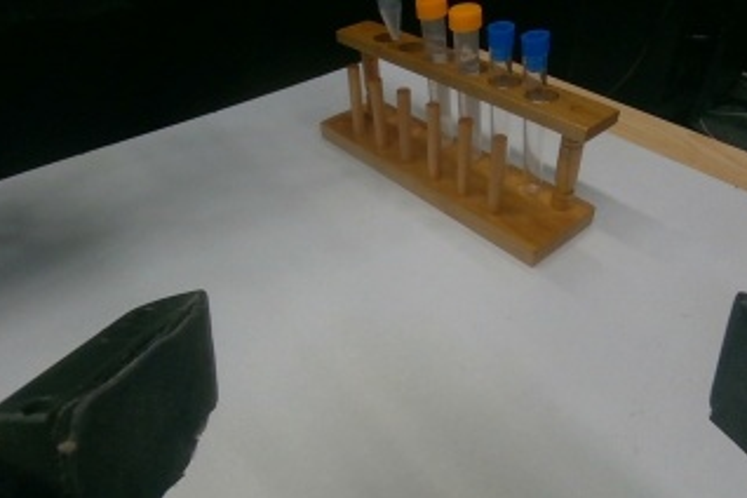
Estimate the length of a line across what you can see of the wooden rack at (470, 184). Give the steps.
Physical span ≈ 10.1 cm
Opposite edges: (436, 205), (485, 66)
Span in the image = √((485 − 436)² + (205 − 66)²) = 147 px
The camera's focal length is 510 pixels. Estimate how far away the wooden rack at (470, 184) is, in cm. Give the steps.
Depth = focal length × physical span / span in the image = 510 × 10.1 / 147 = 35.0 cm
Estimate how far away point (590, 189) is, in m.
0.391
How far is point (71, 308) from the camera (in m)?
0.318
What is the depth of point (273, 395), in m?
0.269
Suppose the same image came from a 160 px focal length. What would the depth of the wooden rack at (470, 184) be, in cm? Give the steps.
Depth = focal length × physical span / span in the image = 160 × 10.1 / 147 = 11.0 cm
